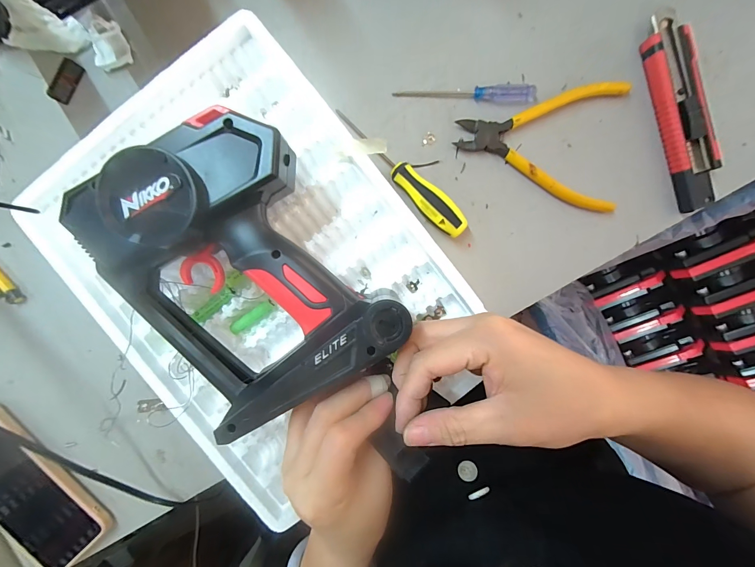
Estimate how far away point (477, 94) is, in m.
0.278
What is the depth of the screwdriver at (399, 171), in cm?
28.2
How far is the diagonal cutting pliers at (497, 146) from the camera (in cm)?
28.3
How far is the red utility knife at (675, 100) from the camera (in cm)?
27.6
